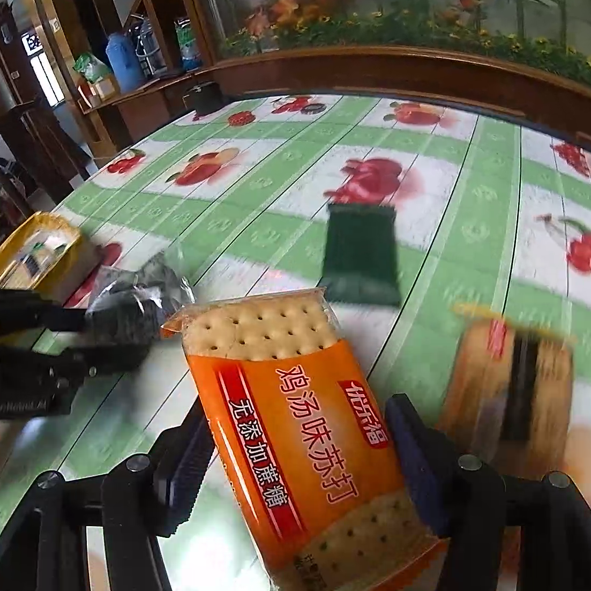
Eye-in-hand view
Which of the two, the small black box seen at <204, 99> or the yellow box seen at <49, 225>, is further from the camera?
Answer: The small black box.
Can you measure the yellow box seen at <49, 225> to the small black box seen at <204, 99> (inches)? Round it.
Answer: Roughly 14 in.
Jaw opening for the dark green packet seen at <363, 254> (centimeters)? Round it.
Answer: Roughly 5 cm.
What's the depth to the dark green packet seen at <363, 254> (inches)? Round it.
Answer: Roughly 9 in.
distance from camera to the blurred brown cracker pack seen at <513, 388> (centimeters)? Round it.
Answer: Roughly 13 cm.
